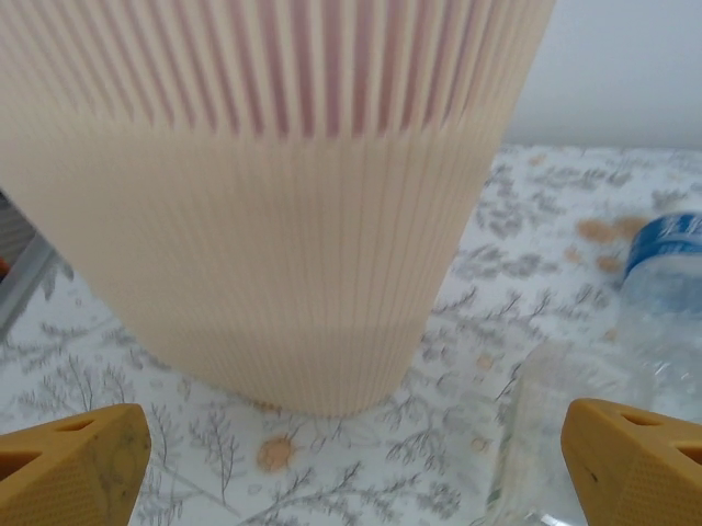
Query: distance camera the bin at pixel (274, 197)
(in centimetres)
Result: 11.6
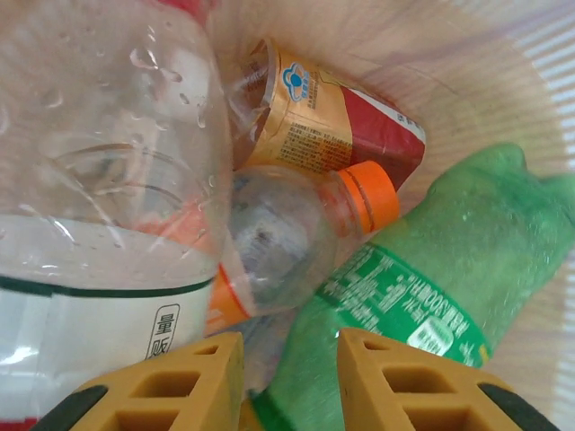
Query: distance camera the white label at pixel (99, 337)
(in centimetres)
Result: 6.5
